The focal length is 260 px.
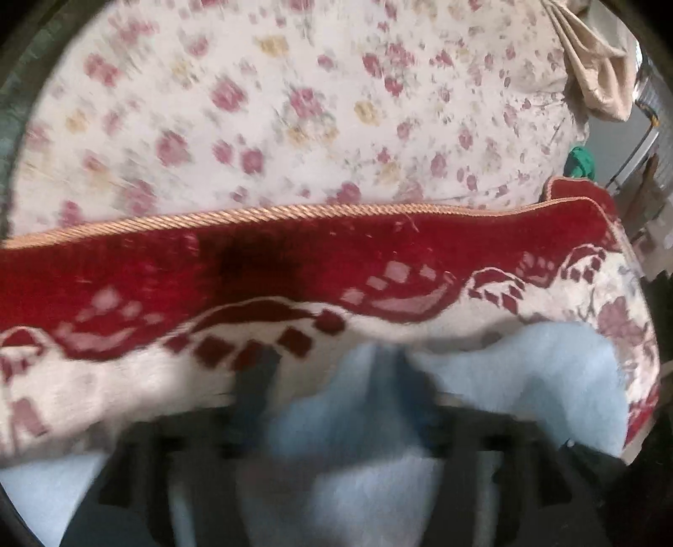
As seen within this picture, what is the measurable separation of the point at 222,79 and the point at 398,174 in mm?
191

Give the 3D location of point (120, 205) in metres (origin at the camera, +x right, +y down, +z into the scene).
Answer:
(-0.176, -0.063, 0.151)

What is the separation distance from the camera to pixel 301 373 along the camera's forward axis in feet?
0.53

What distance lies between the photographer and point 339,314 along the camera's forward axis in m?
0.20

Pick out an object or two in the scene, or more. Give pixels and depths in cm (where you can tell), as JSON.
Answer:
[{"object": "beige cloth", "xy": [597, 71]}, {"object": "pants", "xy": [525, 370]}, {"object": "floral bedsheet", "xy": [294, 105], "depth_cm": 17.5}, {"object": "blanket", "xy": [294, 261], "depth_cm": 22.4}]

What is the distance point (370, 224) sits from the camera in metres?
0.25

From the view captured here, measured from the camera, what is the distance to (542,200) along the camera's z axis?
0.37 m

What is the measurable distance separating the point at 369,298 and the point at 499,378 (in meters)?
0.13

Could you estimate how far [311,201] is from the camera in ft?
0.74

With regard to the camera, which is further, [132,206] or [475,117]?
[475,117]

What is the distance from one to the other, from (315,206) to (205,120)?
0.412 ft

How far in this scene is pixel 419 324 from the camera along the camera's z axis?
0.688 ft

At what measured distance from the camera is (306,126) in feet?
0.62

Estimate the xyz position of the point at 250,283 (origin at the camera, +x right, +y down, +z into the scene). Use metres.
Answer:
(-0.069, 0.001, 0.205)

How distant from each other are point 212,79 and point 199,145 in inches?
2.28

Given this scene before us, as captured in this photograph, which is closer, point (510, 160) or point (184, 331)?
point (184, 331)

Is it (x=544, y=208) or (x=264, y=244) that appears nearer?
(x=264, y=244)

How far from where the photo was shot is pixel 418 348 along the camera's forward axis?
194mm
